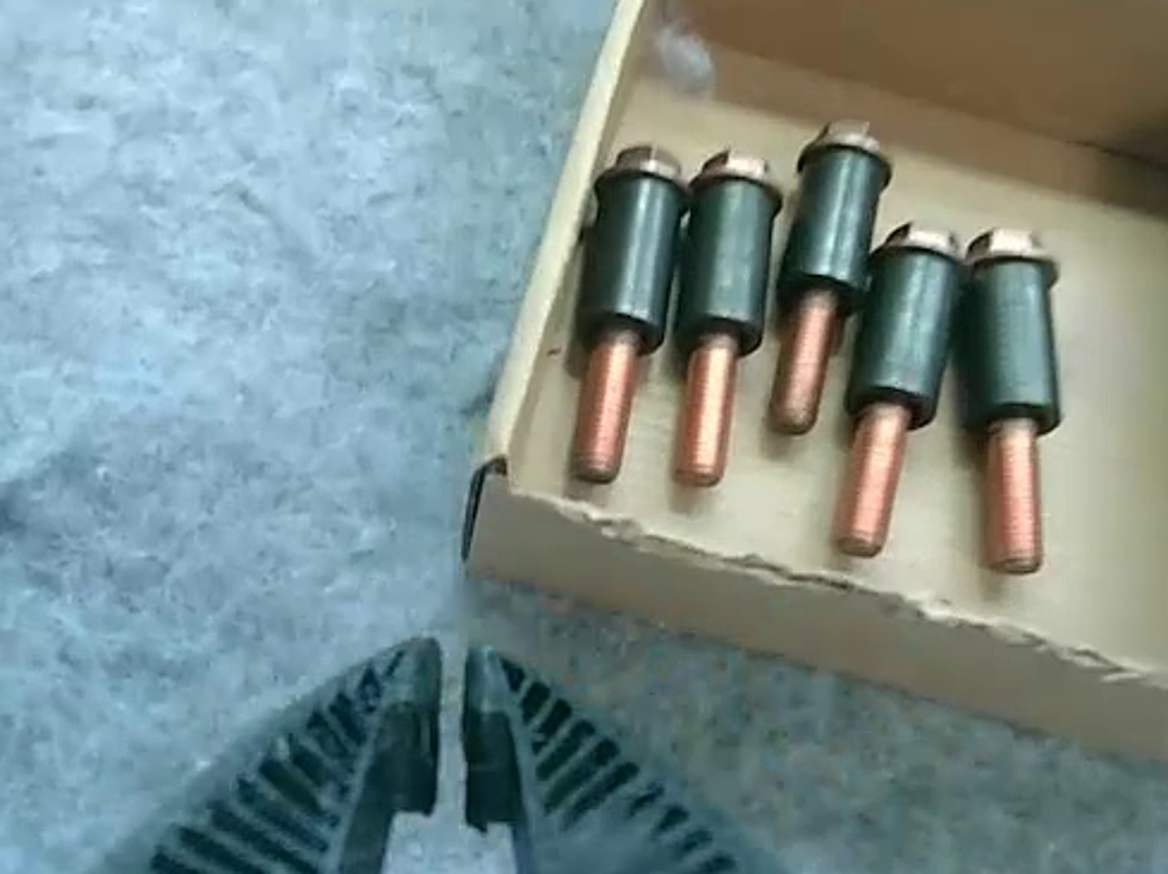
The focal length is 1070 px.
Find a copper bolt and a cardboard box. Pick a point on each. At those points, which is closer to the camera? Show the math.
Copper bolt: pixel (605, 399), depth: about 20.6 cm
Cardboard box: pixel (1052, 94), depth: about 25.2 cm
Depths: 20.6 < 25.2
Closer: copper bolt
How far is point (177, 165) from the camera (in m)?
0.23
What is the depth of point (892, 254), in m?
0.22
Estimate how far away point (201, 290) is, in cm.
21.7
